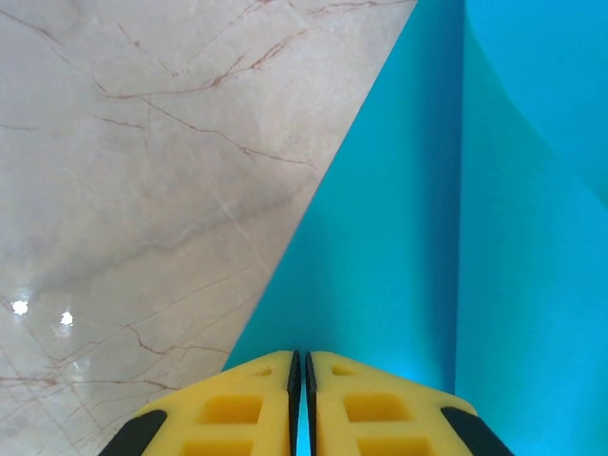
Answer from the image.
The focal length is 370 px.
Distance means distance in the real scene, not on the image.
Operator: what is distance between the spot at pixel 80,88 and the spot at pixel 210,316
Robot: ~52 mm.
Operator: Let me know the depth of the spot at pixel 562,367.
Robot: ~114 mm.
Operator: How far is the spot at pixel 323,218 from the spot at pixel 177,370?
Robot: ~48 mm.
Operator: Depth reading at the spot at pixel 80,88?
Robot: ~67 mm.
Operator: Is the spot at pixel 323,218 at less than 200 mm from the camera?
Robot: Yep.
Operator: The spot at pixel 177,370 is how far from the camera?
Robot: ~85 mm.
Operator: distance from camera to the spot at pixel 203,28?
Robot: ~70 mm.
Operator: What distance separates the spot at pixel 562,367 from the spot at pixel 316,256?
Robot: ~89 mm.
